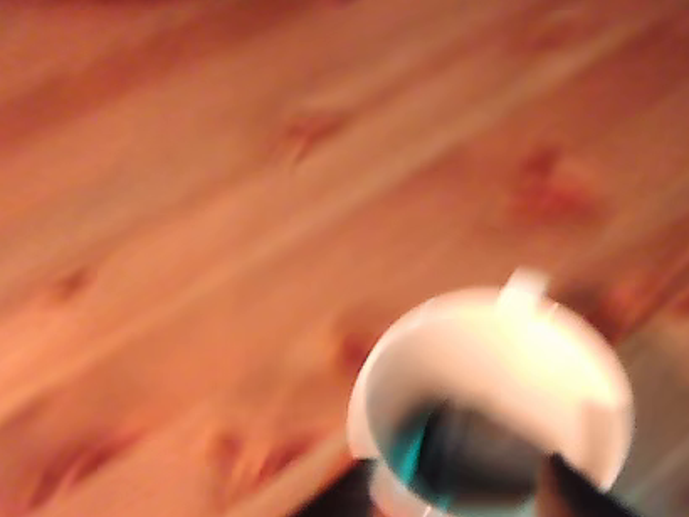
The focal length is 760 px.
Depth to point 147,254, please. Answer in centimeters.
about 36.3 centimeters
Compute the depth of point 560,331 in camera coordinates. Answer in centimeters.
about 23.5 centimeters
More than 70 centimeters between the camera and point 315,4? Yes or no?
no
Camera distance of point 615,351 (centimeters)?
about 31.6 centimeters
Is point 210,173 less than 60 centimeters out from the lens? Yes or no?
yes
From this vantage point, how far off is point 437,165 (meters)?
about 0.389 meters
